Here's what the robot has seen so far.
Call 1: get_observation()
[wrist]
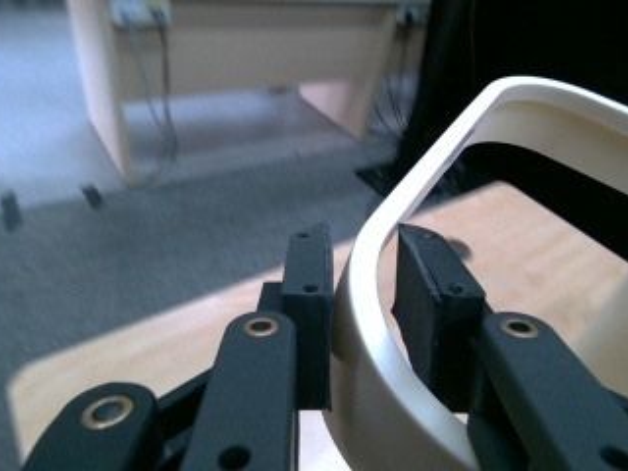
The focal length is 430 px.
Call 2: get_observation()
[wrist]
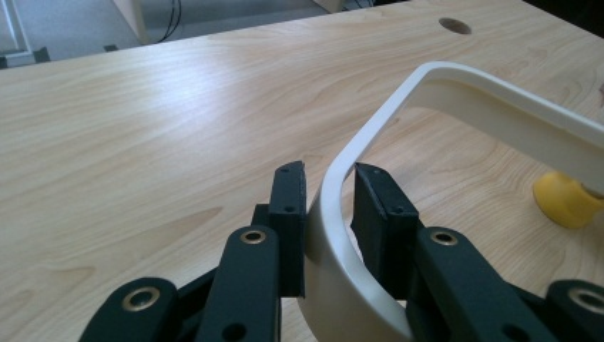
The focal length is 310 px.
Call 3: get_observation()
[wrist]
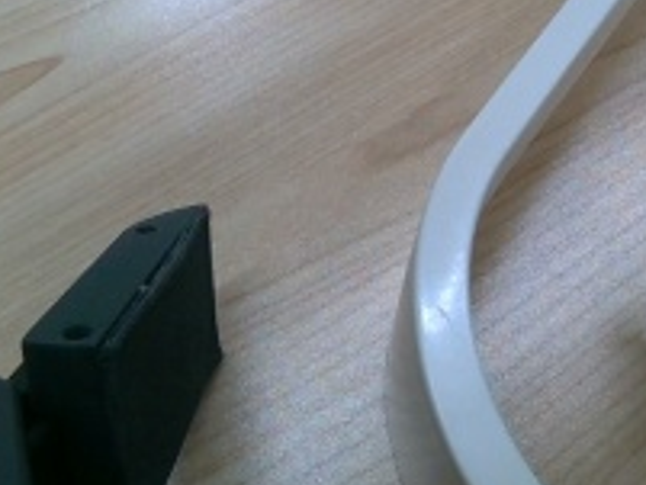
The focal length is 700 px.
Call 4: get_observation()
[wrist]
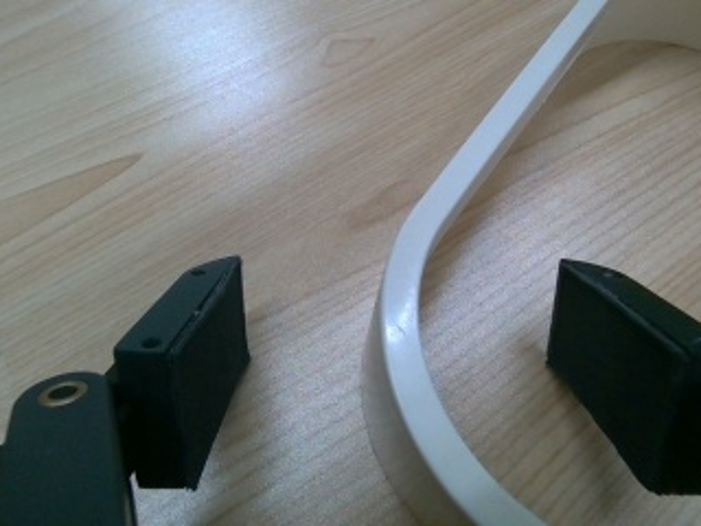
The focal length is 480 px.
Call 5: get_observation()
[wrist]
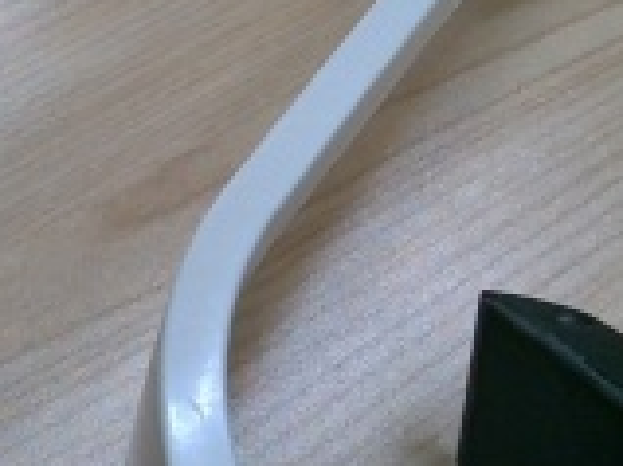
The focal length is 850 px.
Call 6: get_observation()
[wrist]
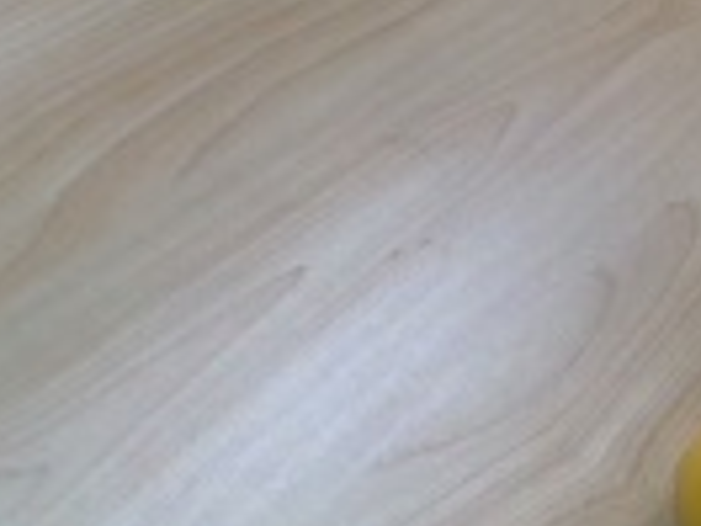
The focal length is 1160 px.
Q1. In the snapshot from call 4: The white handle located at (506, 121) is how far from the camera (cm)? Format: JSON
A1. {"value_cm": 10}

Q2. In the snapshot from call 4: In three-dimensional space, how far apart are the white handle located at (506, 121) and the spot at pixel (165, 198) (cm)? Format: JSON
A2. {"value_cm": 9}

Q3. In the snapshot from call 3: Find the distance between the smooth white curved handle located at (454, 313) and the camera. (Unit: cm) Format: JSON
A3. {"value_cm": 7}

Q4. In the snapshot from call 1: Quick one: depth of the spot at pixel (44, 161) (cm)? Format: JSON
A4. {"value_cm": 172}

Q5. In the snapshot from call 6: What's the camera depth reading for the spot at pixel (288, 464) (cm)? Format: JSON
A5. {"value_cm": 31}

